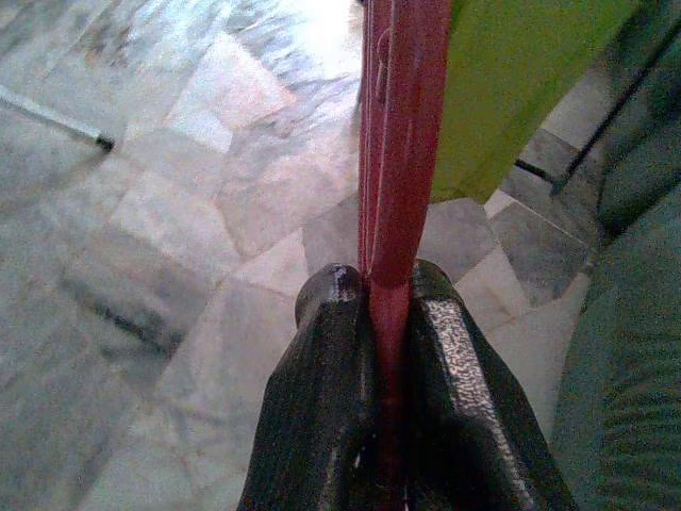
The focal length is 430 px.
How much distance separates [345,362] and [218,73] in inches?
45.65

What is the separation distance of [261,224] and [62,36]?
0.718m

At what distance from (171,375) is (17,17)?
99.4cm

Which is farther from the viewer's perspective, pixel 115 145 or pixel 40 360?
pixel 115 145

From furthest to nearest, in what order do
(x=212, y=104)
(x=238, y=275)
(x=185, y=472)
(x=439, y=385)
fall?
(x=212, y=104) → (x=238, y=275) → (x=185, y=472) → (x=439, y=385)

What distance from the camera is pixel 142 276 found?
0.817m

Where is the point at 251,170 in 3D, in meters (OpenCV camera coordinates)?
(-0.199, -0.175, 0.961)

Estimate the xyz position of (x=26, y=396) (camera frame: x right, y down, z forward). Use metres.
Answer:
(-0.509, 0.237, 0.698)

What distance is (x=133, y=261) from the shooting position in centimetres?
82.8

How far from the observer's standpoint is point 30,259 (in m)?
0.807

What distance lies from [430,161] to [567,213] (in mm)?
1128

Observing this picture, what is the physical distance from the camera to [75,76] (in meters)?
1.013

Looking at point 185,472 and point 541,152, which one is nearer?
point 185,472

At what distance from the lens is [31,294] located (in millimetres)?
776

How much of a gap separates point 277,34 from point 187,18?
24.1 centimetres

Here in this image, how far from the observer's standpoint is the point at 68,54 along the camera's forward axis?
104.0 cm

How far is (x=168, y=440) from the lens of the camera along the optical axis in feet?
2.284

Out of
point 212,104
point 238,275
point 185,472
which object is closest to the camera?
point 185,472

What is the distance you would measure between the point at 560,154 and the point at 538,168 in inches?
4.27

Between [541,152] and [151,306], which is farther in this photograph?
[541,152]

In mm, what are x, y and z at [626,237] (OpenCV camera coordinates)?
(549, -23, 832)

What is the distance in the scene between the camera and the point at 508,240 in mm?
984

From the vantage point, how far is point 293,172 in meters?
0.975
